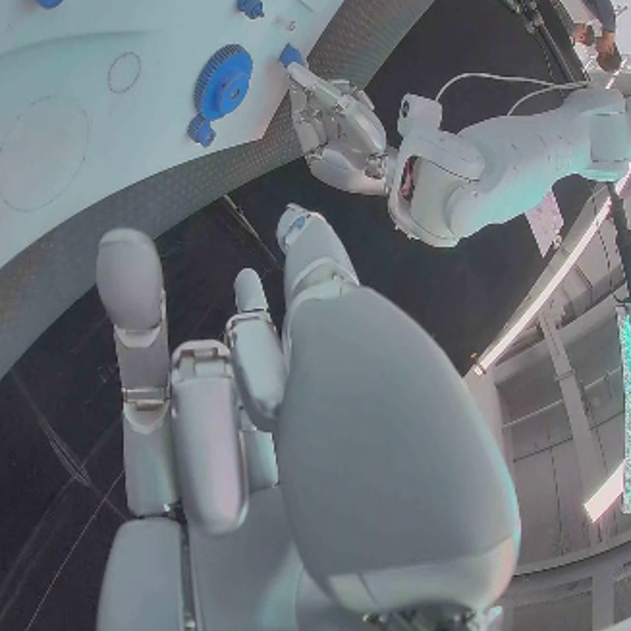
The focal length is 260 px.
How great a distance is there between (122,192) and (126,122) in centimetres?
6.4

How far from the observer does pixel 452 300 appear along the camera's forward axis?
1.08 m

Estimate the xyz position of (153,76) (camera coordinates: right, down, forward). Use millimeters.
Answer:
(-111, -131, 130)

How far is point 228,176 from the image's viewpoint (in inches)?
14.24

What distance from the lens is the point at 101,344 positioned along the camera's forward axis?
1.787 ft

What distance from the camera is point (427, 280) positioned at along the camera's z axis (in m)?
1.08

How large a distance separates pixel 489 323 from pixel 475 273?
0.22 m

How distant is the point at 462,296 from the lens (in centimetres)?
107.1

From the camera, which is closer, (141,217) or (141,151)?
(141,151)

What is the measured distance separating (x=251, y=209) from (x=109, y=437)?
807 mm

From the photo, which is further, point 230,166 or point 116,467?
point 116,467

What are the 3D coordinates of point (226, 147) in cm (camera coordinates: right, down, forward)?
(-11.1, -16.9, 29.2)

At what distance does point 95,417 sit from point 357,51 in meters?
0.85

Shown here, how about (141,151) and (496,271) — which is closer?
(141,151)

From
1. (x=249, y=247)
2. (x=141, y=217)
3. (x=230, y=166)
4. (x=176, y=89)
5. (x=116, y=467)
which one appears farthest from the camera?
(x=249, y=247)

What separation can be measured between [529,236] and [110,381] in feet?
5.44

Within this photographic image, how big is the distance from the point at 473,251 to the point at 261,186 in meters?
0.95

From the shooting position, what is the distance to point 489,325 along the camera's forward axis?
1.08m

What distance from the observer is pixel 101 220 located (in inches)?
7.03

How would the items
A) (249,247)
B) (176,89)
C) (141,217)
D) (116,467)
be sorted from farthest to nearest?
(249,247) → (116,467) → (141,217) → (176,89)

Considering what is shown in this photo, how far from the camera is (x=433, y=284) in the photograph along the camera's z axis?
3.543 feet

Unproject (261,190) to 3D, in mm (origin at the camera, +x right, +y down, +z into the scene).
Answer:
(-226, -418, 1028)

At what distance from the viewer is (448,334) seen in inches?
43.94
